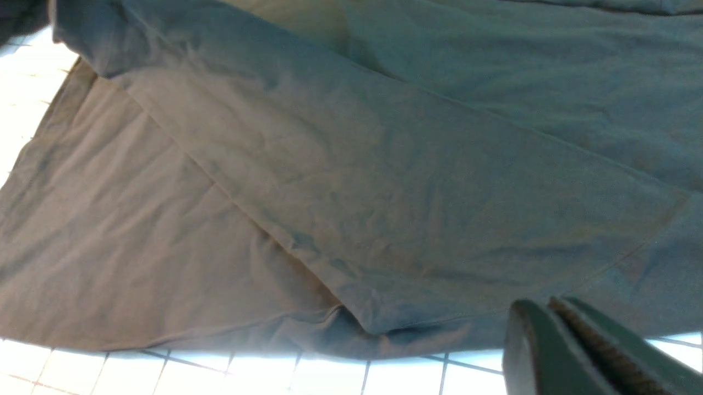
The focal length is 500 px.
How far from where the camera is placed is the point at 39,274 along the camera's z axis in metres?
0.421

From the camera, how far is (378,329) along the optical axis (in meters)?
0.338

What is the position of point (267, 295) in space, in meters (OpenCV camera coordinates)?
(-0.064, 0.074, 0.377)

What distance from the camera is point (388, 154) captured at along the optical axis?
0.402m

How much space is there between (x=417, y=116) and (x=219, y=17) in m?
0.218

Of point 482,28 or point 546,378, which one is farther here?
point 482,28

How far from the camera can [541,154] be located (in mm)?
371

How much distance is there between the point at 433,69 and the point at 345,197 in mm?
137

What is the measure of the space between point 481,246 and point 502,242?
14 millimetres

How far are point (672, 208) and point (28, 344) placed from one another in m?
0.491

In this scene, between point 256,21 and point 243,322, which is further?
point 256,21

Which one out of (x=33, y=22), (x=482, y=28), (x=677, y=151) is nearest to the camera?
(x=677, y=151)

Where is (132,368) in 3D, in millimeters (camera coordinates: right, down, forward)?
(-164, 129, 378)

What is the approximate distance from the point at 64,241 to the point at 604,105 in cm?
45.2

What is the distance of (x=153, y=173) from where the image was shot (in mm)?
455

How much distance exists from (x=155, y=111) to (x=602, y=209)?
15.41 inches

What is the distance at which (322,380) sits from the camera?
1.118ft

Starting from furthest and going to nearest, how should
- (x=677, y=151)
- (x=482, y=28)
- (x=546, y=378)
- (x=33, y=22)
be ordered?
(x=33, y=22)
(x=482, y=28)
(x=677, y=151)
(x=546, y=378)

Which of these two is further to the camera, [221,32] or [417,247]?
[221,32]

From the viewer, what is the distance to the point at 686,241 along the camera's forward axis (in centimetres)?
31.9

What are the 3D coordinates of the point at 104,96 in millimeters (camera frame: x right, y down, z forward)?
(-246, -100, 506)

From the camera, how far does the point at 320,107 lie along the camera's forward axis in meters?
0.437

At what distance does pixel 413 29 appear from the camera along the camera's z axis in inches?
17.82
